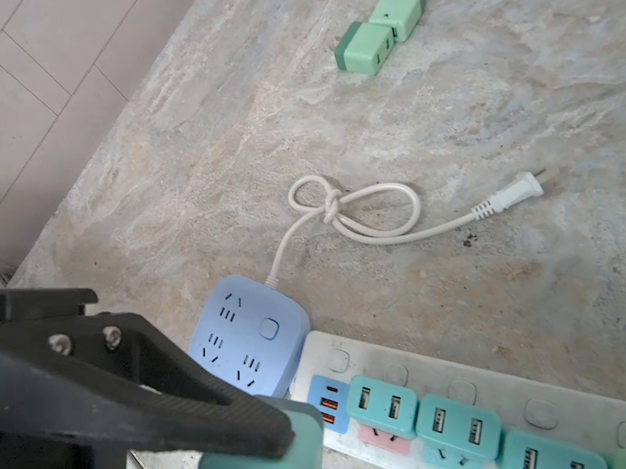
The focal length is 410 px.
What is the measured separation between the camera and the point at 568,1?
0.438 metres

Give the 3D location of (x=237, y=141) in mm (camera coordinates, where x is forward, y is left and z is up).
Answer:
(504, 99, 107)

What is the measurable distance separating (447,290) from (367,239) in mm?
77

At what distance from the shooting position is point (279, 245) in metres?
0.387

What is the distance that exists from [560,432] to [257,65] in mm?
475

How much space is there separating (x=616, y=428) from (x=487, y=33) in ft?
1.099

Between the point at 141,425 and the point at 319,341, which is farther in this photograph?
the point at 319,341

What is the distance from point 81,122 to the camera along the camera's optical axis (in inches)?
24.53

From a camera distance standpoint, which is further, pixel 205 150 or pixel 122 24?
pixel 122 24

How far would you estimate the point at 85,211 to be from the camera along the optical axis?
54.5 centimetres

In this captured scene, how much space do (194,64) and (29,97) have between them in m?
0.255

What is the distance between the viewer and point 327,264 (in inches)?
15.69

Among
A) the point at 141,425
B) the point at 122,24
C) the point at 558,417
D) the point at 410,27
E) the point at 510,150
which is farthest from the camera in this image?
the point at 122,24

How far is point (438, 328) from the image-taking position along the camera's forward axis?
1.145 feet

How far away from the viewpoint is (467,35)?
1.502 ft

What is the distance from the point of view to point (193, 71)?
1.936ft

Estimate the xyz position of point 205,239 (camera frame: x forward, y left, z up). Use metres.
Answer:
(0.456, 0.128, -0.007)

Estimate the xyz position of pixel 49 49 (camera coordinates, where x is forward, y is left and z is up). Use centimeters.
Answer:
(54.5, 39.0, 25.8)

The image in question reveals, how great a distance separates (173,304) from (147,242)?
9.8 centimetres

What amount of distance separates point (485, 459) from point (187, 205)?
0.379 m

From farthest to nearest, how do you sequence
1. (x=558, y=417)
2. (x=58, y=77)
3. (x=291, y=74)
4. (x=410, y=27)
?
1. (x=58, y=77)
2. (x=291, y=74)
3. (x=410, y=27)
4. (x=558, y=417)

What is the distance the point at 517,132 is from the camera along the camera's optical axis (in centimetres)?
40.0

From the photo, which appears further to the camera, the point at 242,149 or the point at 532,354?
the point at 242,149
